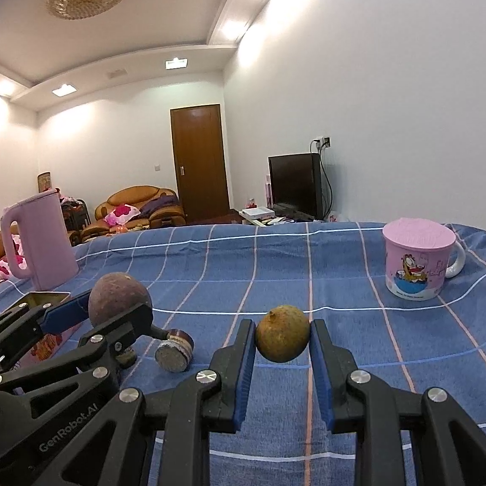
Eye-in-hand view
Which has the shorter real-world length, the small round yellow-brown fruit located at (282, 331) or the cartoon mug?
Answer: The small round yellow-brown fruit.
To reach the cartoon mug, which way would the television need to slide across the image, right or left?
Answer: Right.
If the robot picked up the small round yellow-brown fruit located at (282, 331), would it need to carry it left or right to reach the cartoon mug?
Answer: Right.
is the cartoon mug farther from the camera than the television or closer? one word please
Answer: Closer.
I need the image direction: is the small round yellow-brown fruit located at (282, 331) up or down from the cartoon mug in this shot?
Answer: Down.
